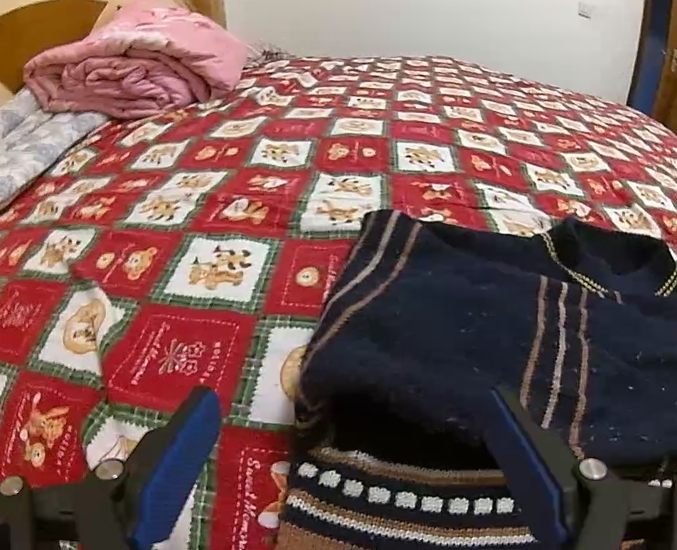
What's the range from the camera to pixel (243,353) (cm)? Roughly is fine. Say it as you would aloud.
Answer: twenty-four centimetres
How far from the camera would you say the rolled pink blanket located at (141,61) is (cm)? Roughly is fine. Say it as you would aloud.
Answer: sixty-five centimetres
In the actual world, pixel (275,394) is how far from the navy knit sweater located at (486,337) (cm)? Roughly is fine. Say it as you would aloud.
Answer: thirteen centimetres
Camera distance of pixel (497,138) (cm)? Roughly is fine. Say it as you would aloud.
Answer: fifty-nine centimetres
